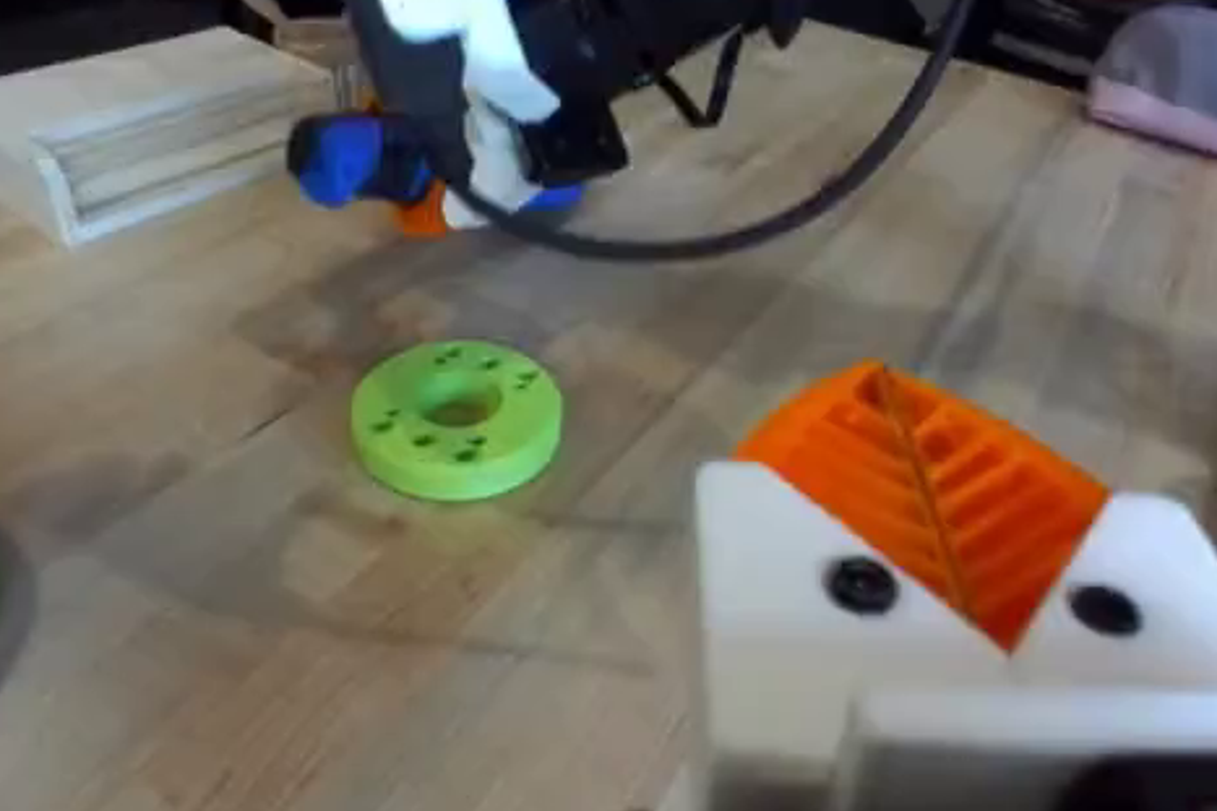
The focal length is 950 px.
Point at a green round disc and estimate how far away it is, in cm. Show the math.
Location: (454, 400)
Endpoints: (353, 421), (561, 421)
Apparent size = 561 − 353 = 208 px
True size ≈ 8.6 cm
Depth = focal length × true size ÷ apparent size = 950 × 8.6 ÷ 208 = 39.3 cm
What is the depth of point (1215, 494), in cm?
43.4
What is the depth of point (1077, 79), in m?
1.74
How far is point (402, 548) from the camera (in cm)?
36.6
